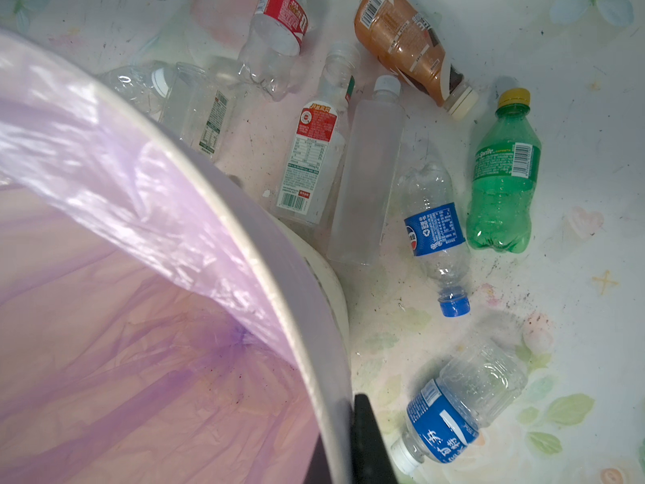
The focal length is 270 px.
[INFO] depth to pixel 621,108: 11.5 in.
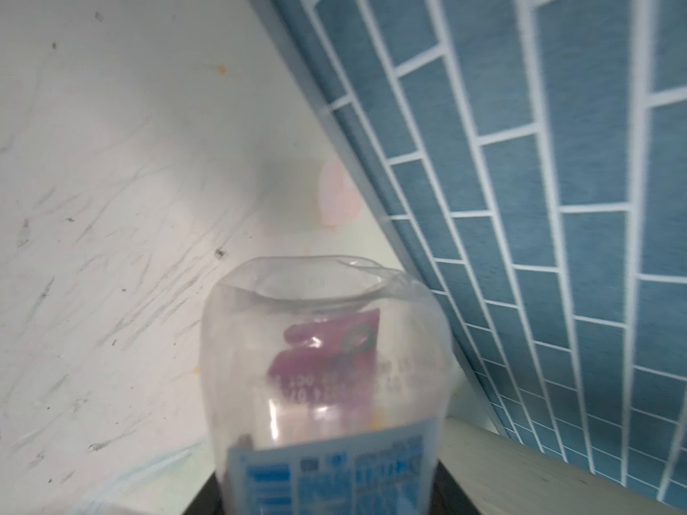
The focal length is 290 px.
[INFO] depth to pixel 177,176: 6.7 in.
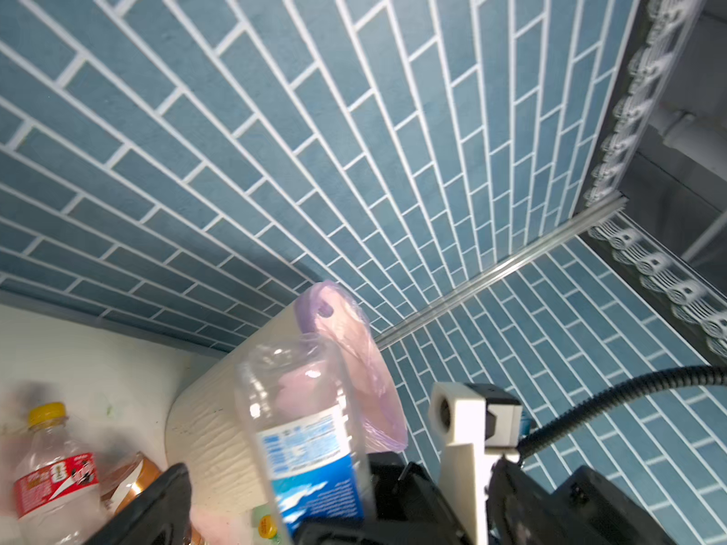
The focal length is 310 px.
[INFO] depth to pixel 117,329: 18.3 in.
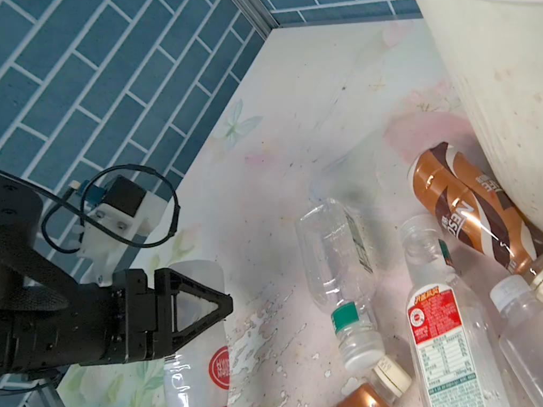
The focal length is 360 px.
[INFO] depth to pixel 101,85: 27.0 in.
